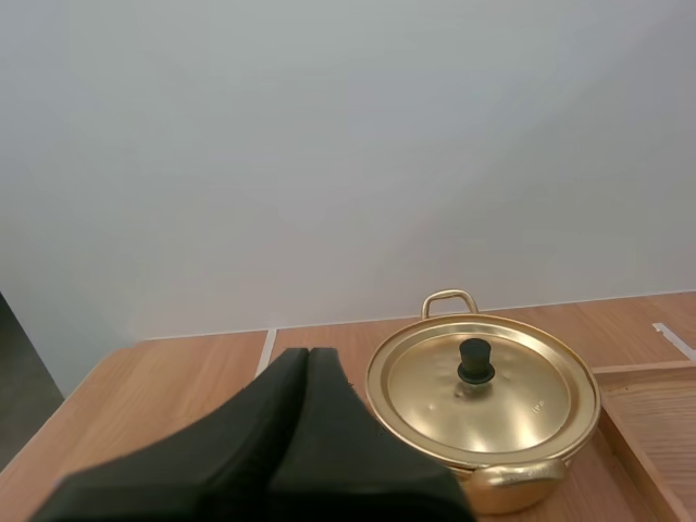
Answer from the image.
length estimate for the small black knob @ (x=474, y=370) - 3.3 centimeters
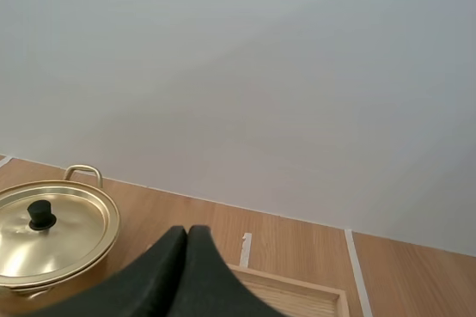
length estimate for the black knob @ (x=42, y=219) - 3.3 centimeters
